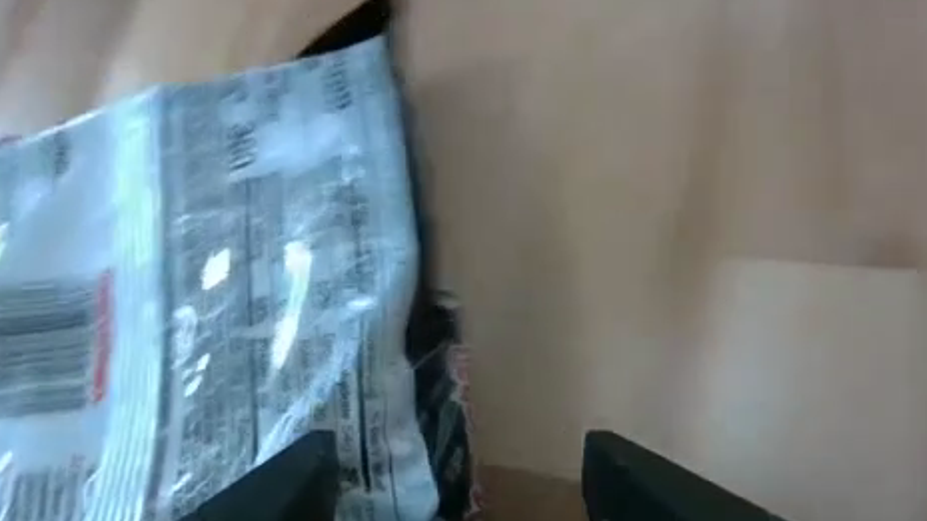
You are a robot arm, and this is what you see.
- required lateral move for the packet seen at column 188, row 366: left
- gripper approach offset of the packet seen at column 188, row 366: 14 mm
